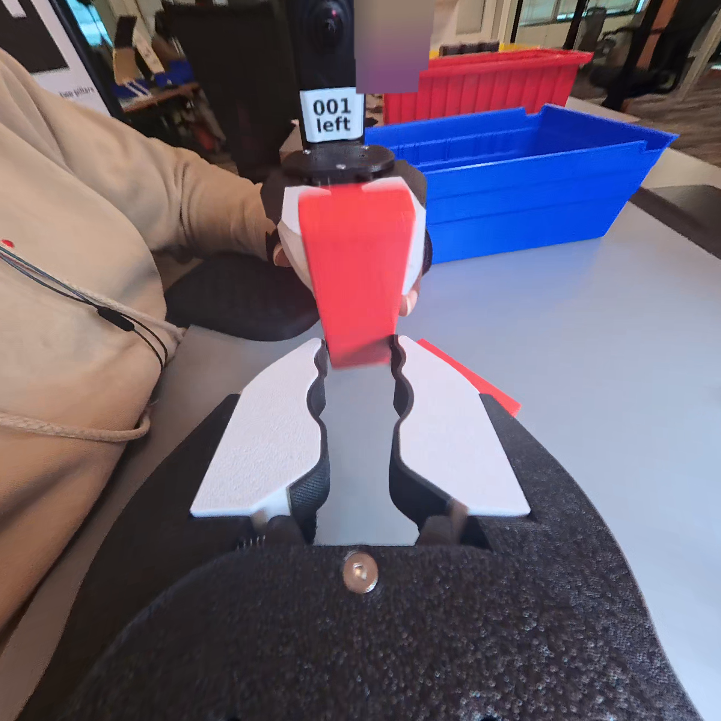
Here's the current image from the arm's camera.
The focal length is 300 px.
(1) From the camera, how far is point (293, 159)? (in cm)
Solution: 19.3 cm
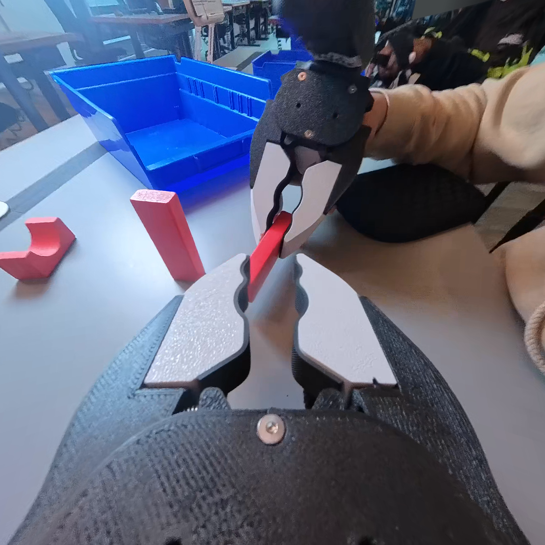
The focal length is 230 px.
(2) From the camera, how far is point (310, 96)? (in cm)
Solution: 17.8 cm
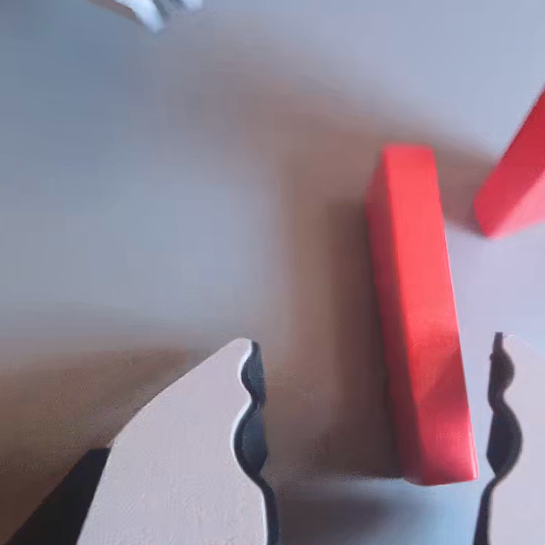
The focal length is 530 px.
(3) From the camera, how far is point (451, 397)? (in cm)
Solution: 12.6 cm
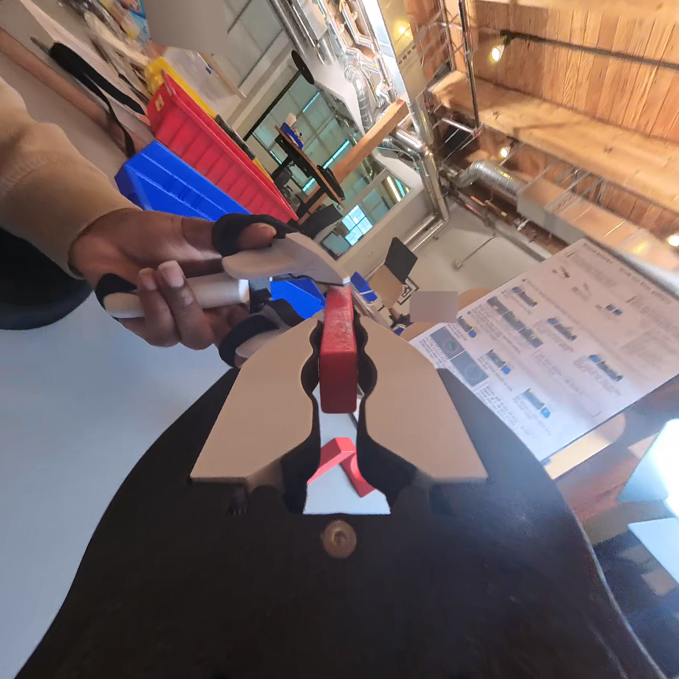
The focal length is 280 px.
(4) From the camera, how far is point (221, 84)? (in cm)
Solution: 114.2 cm
